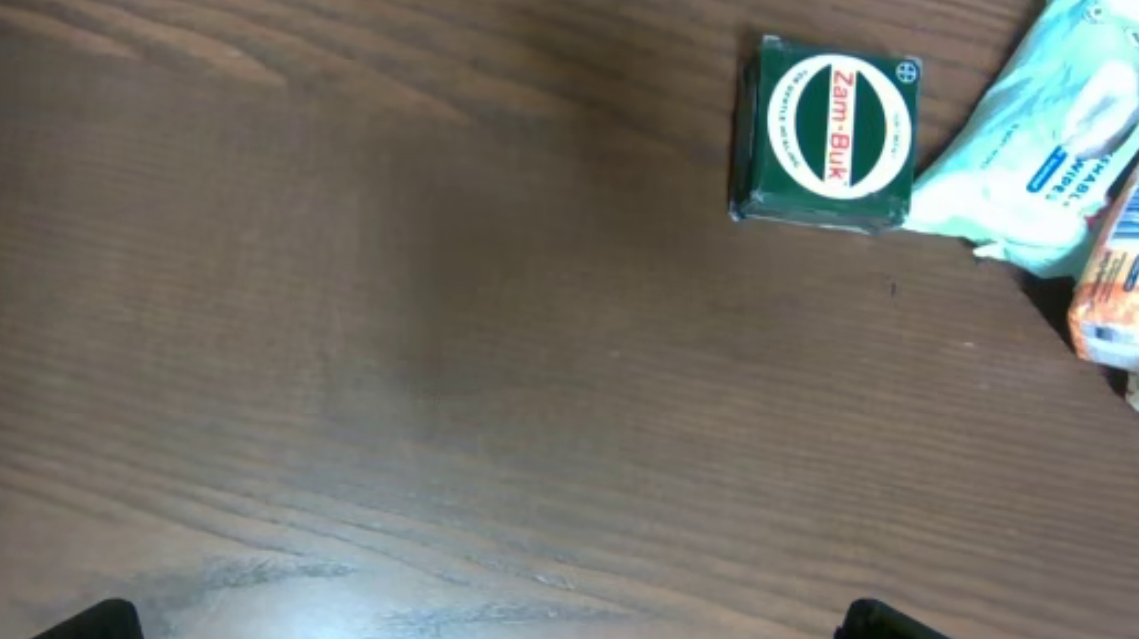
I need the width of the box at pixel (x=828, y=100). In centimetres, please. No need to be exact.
6 cm
